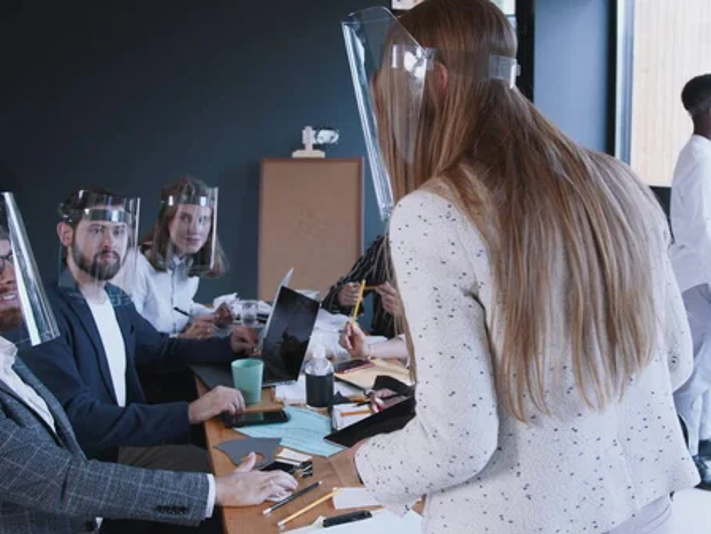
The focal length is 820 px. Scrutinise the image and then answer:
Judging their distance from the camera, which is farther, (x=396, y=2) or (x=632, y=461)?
(x=396, y=2)

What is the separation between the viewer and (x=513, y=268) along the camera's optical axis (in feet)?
2.90

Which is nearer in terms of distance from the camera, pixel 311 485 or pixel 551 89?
pixel 311 485

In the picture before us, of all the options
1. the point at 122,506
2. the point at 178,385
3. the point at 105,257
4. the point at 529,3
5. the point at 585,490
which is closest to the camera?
the point at 585,490

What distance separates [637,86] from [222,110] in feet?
8.22

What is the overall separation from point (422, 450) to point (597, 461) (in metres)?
0.21

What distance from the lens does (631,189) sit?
98 cm

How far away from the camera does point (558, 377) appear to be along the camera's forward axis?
36.1 inches

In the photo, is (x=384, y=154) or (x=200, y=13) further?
(x=200, y=13)

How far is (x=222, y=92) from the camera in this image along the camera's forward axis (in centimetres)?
513

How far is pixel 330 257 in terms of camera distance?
16.9ft

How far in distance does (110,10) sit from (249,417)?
3.67 metres

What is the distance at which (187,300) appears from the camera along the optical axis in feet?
11.2

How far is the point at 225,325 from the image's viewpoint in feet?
10.4

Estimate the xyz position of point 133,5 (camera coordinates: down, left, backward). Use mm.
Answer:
(-1550, 1313, -4957)

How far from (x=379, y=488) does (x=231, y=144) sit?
172 inches

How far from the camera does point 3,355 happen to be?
1561 mm

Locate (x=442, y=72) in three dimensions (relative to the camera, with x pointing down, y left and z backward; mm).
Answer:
(-238, -106, -1002)

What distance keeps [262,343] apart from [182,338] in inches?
17.5

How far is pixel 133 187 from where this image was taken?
201 inches

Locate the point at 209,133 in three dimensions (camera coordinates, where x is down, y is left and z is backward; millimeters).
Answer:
(-824, 900, -5152)

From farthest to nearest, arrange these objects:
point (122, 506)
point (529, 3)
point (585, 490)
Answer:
point (529, 3)
point (122, 506)
point (585, 490)

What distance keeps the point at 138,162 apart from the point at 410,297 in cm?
442
